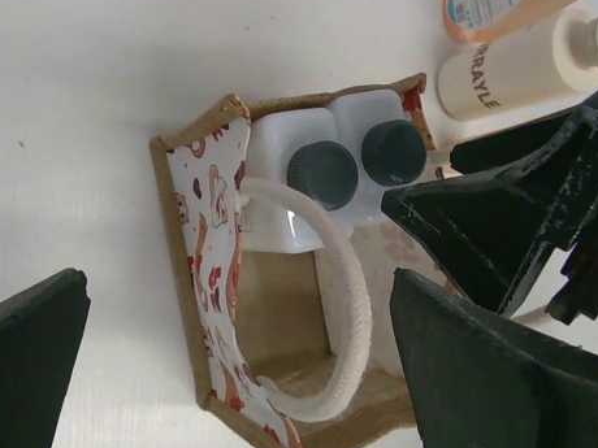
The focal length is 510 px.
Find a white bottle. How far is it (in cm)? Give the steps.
Pixel: (555, 59)
Opposite edges: (521, 32), (547, 98)
Apparent size = √((547 − 521)² + (98 − 32)²) = 71 px
True size ≈ 6.1 cm
Depth = focal length × true size ÷ apparent size = 510 × 6.1 ÷ 71 = 43.8 cm
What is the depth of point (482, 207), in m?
0.203
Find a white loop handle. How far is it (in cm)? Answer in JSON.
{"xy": [330, 403], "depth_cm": 18.8}
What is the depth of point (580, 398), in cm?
6.5
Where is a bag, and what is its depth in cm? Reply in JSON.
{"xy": [252, 305], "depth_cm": 42.8}
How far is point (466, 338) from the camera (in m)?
0.098
